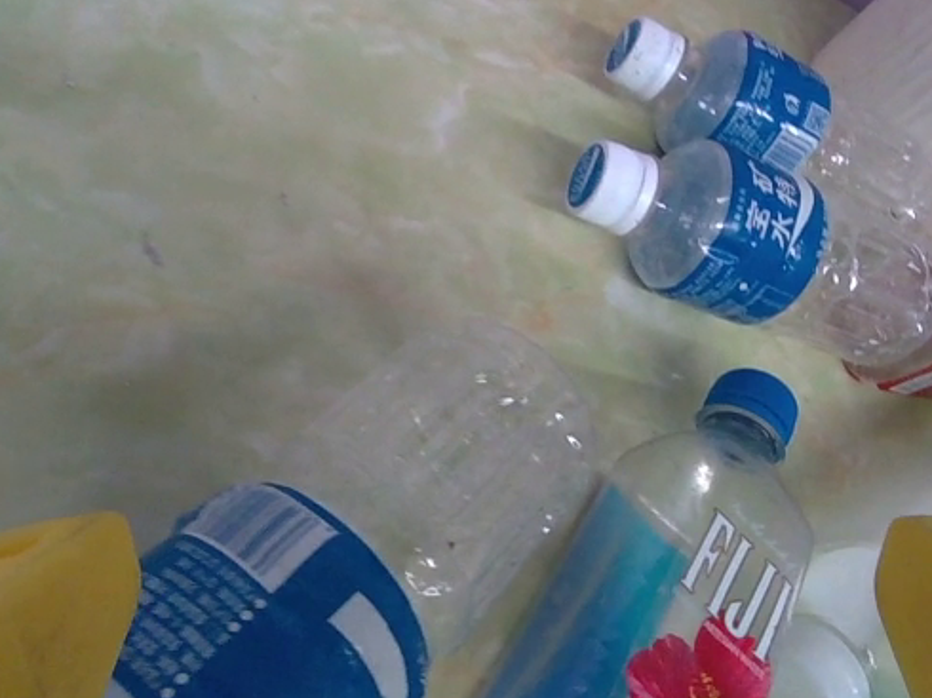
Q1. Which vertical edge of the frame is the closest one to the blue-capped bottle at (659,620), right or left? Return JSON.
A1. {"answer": "right"}

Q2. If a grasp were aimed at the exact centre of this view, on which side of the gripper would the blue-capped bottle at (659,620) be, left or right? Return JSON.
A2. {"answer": "right"}

